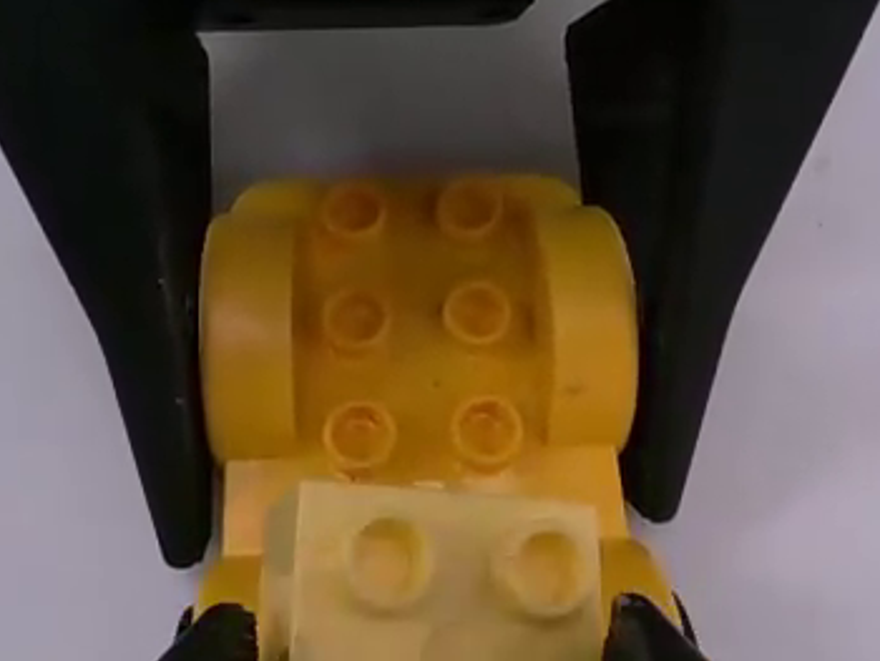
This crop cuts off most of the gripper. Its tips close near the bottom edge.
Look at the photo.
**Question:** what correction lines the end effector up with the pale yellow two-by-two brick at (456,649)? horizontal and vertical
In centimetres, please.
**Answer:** Right: 0.2 cm; up: 0.5 cm

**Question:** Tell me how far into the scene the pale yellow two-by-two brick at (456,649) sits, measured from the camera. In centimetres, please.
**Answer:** About 9.0 cm

